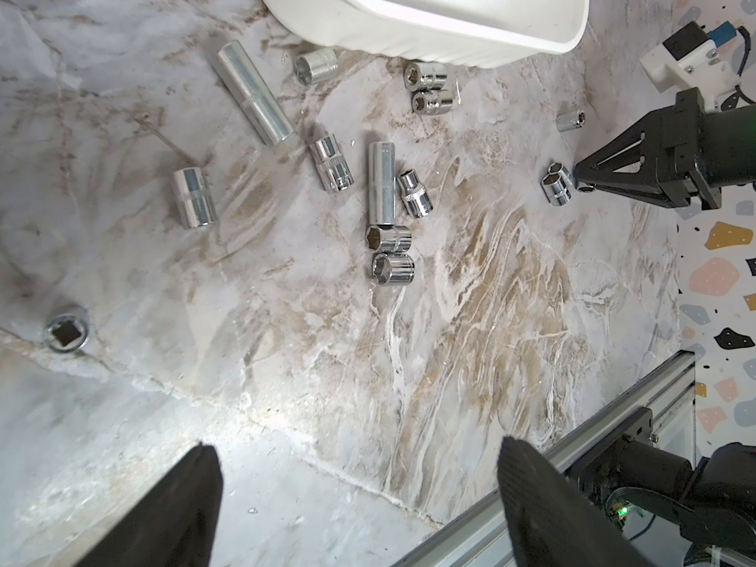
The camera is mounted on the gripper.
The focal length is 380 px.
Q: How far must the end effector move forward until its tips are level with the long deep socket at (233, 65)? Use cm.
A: 13.4
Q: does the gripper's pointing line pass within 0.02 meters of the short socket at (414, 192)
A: no
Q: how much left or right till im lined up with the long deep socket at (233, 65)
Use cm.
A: 6.0 to the left
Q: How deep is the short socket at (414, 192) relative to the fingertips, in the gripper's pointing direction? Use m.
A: 0.173
